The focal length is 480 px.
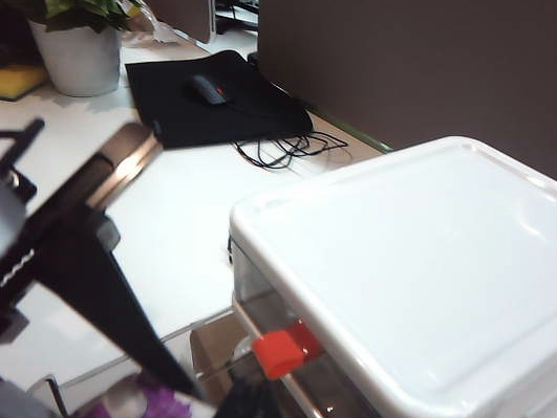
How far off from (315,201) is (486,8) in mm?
477

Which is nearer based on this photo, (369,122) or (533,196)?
(533,196)

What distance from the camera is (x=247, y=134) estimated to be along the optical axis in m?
0.804

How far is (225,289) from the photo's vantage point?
52.0 cm

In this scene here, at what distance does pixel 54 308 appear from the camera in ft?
1.604

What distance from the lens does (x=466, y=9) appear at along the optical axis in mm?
589

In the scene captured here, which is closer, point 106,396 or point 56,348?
point 106,396

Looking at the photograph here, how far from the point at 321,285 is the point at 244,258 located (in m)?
0.045

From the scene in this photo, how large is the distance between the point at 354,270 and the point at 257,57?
89.2cm

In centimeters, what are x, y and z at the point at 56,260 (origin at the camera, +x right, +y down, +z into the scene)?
(-7.1, 1.7, 15.7)

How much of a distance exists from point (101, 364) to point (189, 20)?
3.215ft

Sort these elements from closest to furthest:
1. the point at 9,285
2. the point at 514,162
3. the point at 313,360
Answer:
the point at 9,285, the point at 313,360, the point at 514,162

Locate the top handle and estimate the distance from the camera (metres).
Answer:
(285, 349), 0.190 metres

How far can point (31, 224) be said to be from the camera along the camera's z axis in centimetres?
15.4

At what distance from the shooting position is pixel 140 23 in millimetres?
1206

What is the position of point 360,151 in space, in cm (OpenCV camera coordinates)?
(14.0, -9.9, 81.1)

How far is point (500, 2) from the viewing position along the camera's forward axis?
55.0cm

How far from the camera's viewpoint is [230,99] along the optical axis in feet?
2.859
